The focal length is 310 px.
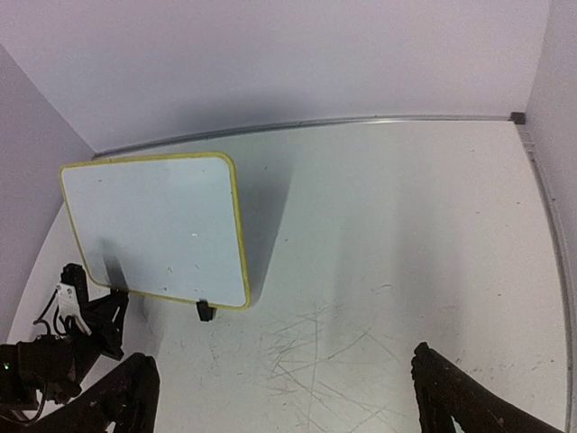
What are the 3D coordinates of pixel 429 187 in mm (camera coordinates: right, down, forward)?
(223, -46, 434)

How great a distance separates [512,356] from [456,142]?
0.348 m

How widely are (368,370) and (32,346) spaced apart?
395mm

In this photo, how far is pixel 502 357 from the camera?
279mm

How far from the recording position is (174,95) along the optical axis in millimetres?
621

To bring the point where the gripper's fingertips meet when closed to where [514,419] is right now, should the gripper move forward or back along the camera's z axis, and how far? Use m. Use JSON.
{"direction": "back", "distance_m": 0.044}

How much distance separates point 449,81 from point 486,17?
14.1 cm

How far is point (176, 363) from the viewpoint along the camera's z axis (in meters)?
0.402

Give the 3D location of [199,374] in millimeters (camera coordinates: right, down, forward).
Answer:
(-116, 220, 385)

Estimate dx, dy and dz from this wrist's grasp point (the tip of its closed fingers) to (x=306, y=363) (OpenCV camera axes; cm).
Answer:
(2.7, 13.0, 26.2)

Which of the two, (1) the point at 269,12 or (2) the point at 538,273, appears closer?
(2) the point at 538,273

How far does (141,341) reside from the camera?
0.439 m

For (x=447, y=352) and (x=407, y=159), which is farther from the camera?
(x=407, y=159)

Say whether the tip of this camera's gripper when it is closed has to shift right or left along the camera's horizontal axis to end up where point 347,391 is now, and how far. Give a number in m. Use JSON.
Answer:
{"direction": "right", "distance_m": 0.074}

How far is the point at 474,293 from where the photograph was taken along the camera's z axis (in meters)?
0.333

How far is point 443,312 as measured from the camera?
0.335 m

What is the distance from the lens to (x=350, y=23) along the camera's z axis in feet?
1.367

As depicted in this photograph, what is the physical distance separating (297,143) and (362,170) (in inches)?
5.64

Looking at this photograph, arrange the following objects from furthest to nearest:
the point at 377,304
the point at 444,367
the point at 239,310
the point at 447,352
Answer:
the point at 239,310 → the point at 377,304 → the point at 447,352 → the point at 444,367

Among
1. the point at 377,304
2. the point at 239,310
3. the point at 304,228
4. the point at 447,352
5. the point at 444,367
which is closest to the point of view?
the point at 444,367

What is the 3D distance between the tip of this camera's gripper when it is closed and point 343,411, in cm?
28.7

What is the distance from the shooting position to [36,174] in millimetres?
672

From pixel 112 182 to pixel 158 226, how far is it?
8.5 centimetres

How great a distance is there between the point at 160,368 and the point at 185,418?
0.285ft

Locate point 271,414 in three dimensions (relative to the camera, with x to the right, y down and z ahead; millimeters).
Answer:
(-13, 244, 332)

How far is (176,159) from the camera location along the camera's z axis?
12.77 inches
